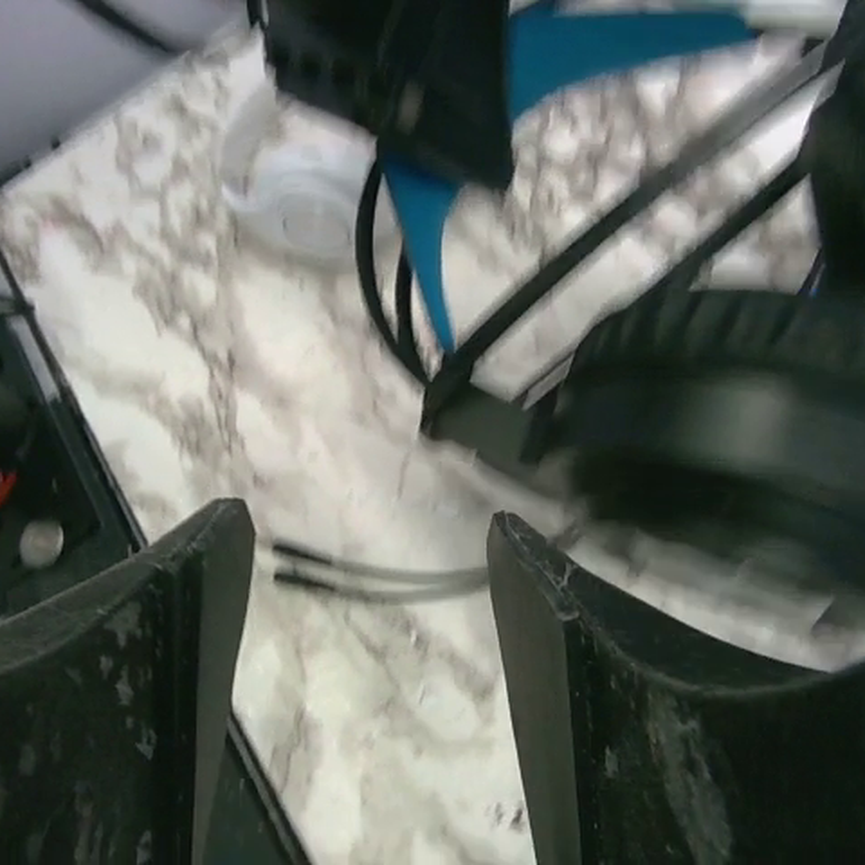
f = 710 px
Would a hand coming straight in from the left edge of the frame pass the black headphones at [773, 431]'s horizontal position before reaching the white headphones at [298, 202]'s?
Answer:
no
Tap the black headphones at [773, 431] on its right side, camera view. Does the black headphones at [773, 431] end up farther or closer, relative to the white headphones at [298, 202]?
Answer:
closer
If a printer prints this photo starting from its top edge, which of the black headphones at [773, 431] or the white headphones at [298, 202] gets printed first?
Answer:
the white headphones
